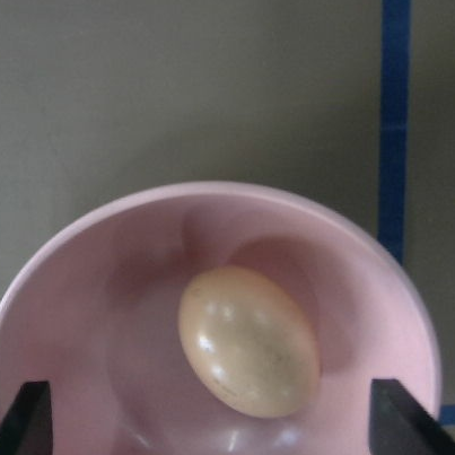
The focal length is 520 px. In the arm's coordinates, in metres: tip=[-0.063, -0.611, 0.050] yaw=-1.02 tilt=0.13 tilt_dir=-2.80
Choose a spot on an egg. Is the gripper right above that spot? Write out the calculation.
Egg: at (247, 335)
Going straight down, the gripper lands at: (205, 370)
Gap right in the image ≈ 0.014 m
Gap up in the image ≈ 0.013 m
Image right, in the arm's axes = (cos(yaw), sin(yaw)) = (cos(-1.02), sin(-1.02)) = (0.523, -0.852)
Image up, in the arm's axes = (-sin(yaw), cos(yaw)) = (0.852, 0.523)
Move = gap right × image right + gap up × image up = 0.014 × (0.523, -0.852) + 0.013 × (0.852, 0.523) = (0.018, -0.005) m
Target = tip + move = (-0.063, -0.611) + (0.018, -0.005) = (-0.045, -0.616) m
Distance to move = √(0.018² + (-0.005)²) = 0.019 m
Lined up (within 0.02 m)? 0.019 < 0.02, so yes
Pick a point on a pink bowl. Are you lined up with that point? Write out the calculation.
Pink bowl: at (85, 321)
Going straight down, the gripper lands at: (205, 370)
Gap right in the image ≈ -0.043 m
Gap up in the image ≈ 0.009 m
Image right, in the arm's axes = (cos(yaw), sin(yaw)) = (cos(-1.02), sin(-1.02)) = (0.523, -0.852)
Image up, in the arm's axes = (-sin(yaw), cos(yaw)) = (0.852, 0.523)
Move = gap right × image right + gap up × image up = -0.043 × (0.523, -0.852) + 0.009 × (0.852, 0.523) = (-0.015, 0.041) m
Target = tip + move = (-0.063, -0.611) + (-0.015, 0.041) = (-0.078, -0.570) m
Distance to move = √((-0.015)² + 0.041²) = 0.044 m
Lined up (within 0.02 m)? 0.044 ≥ 0.02, so no
